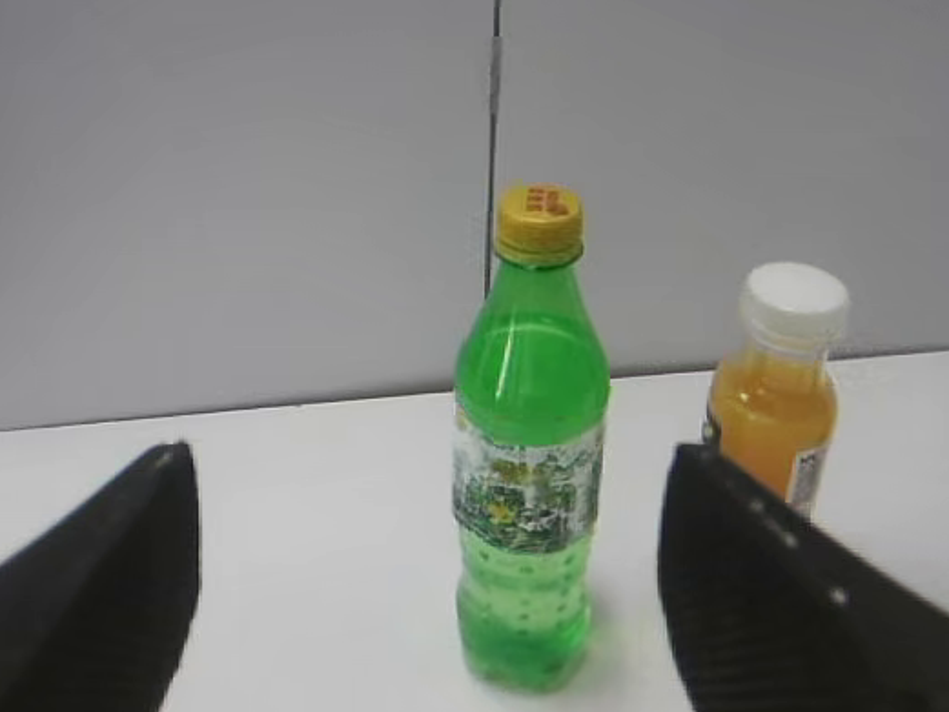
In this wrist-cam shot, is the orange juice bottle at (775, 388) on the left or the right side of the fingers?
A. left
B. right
B
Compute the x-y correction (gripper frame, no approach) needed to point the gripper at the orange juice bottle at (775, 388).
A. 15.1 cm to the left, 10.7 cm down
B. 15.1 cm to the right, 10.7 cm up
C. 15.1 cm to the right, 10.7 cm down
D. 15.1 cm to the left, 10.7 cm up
C
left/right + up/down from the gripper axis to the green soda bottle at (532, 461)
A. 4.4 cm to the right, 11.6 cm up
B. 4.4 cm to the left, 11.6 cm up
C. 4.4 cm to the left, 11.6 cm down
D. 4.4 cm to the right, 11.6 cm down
D
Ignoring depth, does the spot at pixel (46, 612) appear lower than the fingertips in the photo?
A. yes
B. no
A
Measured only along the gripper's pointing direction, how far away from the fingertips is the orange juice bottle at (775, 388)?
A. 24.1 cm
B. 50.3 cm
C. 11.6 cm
A
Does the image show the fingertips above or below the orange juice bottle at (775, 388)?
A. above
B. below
B
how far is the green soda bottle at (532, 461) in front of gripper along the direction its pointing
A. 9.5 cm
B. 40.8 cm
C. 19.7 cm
C
